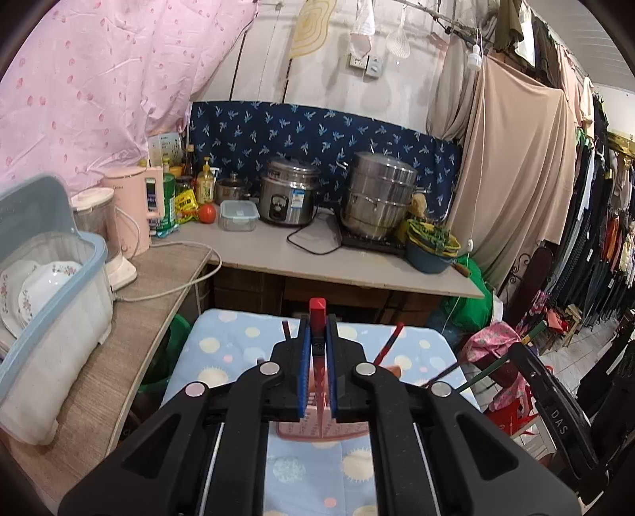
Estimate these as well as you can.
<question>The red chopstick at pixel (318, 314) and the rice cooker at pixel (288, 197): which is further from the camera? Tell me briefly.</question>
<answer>The rice cooker is farther.</answer>
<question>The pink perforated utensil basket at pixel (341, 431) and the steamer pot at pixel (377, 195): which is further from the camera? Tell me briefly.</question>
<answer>The steamer pot is farther.</answer>
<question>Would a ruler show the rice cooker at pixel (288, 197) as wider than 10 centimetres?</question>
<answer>Yes.</answer>
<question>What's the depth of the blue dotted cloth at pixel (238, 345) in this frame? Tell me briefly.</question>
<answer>About 50.2 centimetres.</answer>
